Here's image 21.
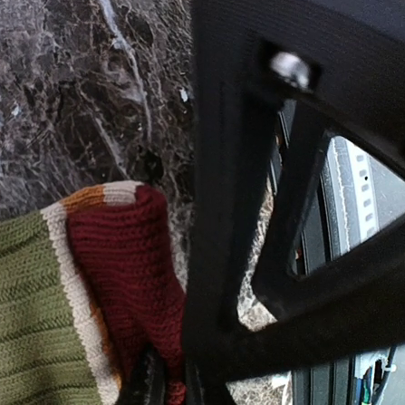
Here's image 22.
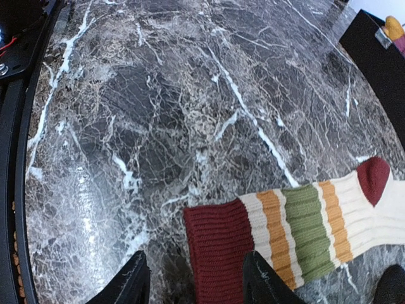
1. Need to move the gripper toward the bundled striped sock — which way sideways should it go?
right
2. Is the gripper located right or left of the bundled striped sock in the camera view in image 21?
right
